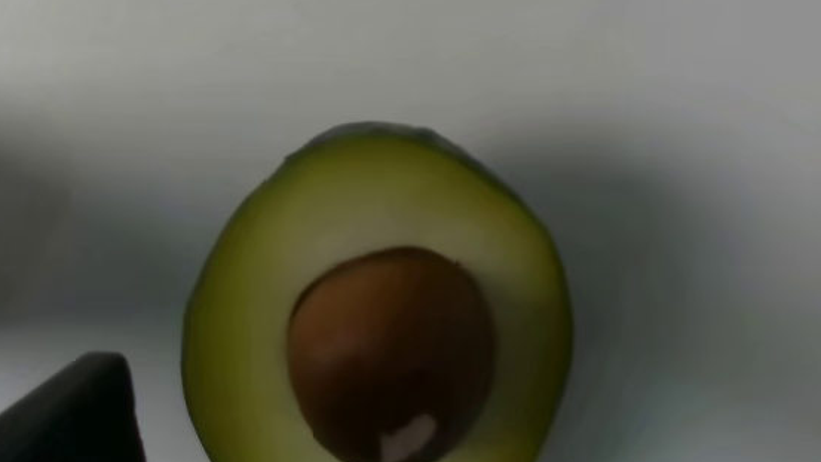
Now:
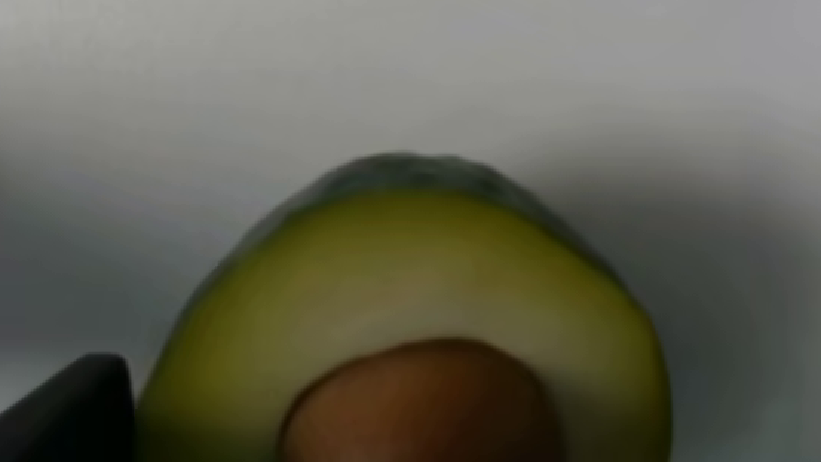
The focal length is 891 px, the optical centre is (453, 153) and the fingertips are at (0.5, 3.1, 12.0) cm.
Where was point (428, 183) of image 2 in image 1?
[382, 132]
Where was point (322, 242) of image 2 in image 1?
[312, 178]
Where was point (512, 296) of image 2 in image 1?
[446, 213]
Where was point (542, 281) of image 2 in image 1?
[467, 202]
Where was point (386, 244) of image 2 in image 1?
[355, 177]
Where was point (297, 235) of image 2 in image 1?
[293, 173]
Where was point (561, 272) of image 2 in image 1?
[480, 196]
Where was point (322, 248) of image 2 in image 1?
[312, 182]
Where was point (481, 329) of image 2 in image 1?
[425, 239]
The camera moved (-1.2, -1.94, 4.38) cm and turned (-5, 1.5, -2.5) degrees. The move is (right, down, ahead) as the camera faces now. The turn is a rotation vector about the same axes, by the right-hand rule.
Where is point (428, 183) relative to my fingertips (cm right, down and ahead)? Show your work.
In image 1: (382, 132)
Lens distortion: small
Without the rotation = (382, 132) rotated by (5, -1.5, 2.5) degrees = (361, 50)
Disparity in y = 50 - 183 = -133 px
Pixels from centre = 50 - 153 = -103 px
Depth = (focal length × move down - pixels from centre × move ahead) / disparity = (891 × (-1.94) - (-103) × 4.38) / (-133) = (-1728.54 - (-451.14)) / (-133) = -1277.4 / (-133) = 9.6 cm
Right of the camera = (x - centre x) × depth / focal length = (428 - 453) × 9.6 / 891 = -0.3 cm
Down from the camera = (y - centre y) × depth / focal length = (183 - 153) × 9.6 / 891 = 0.3 cm
From the fingertips = (right, down, depth) - fingertips = (-0.3, 0.3, 9.6) - (0.5, 3.1, 12.0) = (-0.8, -2.8, -2.4) cm
Is that point where the fingertips would close? no
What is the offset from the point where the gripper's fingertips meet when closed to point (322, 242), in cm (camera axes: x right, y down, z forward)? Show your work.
In image 1: (312, 178)
Lens distortion: small
Without the rotation = (312, 178) rotated by (5, -1.5, 2.5) degrees = (288, 93)
Disparity in y = 93 - 242 = -149 px
Pixels from centre = 93 - 153 = -60 px
Depth = (focal length × move down - pixels from centre × move ahead) / disparity = (891 × (-1.94) - (-60) × 4.38) / (-149) = (-1728.54 - (-262.8)) / (-149) = -1465.74 / (-149) = 9.8 cm
Right of the camera = (x - centre x) × depth / focal length = (322 - 453) × 9.8 / 891 = -1.4 cm
Down from the camera = (y - centre y) × depth / focal length = (242 - 153) × 9.8 / 891 = 1.0 cm
From the fingertips = (right, down, depth) - fingertips = (-1.4, 1.0, 9.8) - (0.5, 3.1, 12.0) = (-1.9, -2.1, -2.2) cm
Is that point where the fingertips would close? no
